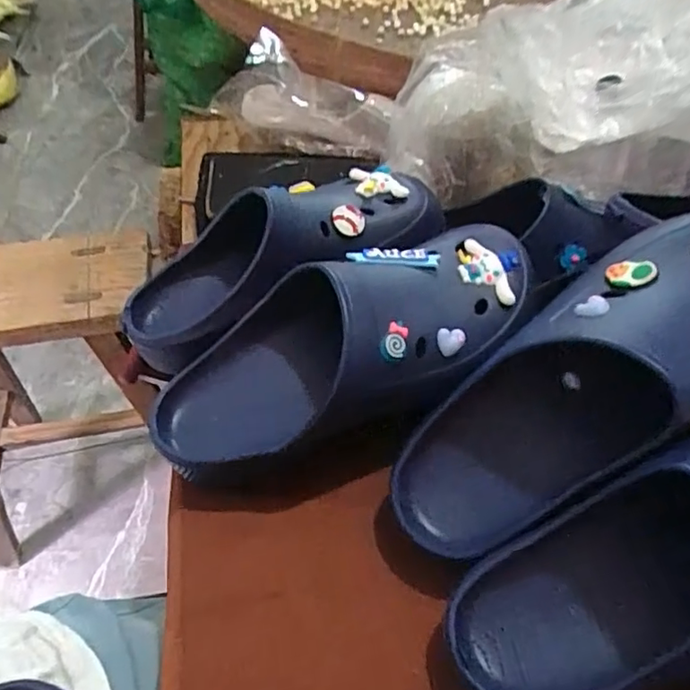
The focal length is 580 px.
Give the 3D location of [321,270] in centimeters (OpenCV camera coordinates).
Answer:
(-1.6, -4.9, 38.5)

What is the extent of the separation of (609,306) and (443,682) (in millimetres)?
242

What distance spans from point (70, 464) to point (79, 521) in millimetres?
119

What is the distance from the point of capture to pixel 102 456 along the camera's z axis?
1.154m

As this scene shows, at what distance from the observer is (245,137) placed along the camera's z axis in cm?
71.9

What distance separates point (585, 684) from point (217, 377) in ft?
0.958

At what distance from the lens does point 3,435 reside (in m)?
1.001

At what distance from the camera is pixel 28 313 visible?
27.97 inches

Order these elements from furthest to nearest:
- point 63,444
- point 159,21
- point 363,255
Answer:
point 159,21 → point 63,444 → point 363,255

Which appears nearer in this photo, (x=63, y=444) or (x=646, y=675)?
(x=646, y=675)

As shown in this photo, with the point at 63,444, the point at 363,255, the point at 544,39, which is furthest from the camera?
the point at 63,444

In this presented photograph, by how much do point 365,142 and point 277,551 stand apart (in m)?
0.421

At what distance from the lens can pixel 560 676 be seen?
11.98 inches

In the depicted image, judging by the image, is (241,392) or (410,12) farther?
(410,12)

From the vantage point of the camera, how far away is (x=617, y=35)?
0.495 metres

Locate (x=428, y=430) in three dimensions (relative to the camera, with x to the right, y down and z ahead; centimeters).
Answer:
(5.3, 5.4, 37.1)

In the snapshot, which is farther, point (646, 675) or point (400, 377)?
point (400, 377)

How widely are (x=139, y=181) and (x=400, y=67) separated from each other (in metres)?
1.584

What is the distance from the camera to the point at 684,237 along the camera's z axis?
0.362 metres

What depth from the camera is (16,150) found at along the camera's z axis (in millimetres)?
2084

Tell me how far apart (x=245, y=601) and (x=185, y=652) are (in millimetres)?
47

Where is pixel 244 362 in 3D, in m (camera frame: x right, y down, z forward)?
(-0.074, 0.013, 0.431)

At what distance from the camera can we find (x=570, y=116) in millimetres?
500
